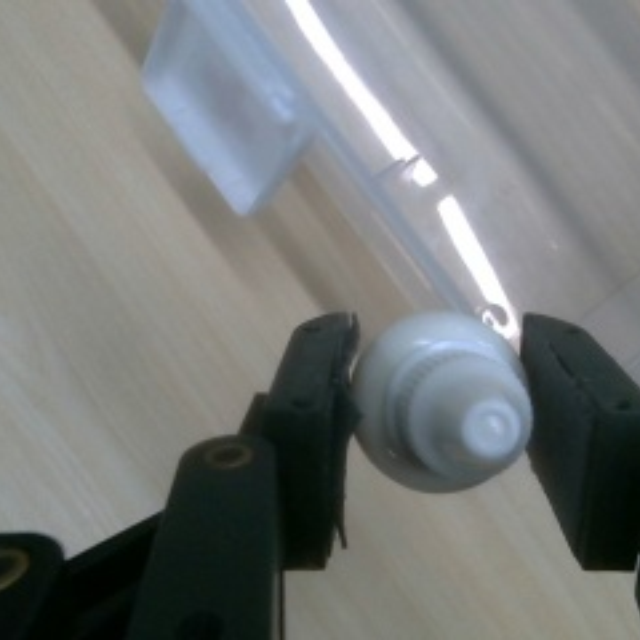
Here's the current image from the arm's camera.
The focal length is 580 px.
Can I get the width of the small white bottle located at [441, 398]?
2.5 centimeters
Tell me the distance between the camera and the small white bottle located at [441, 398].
7.8 centimeters
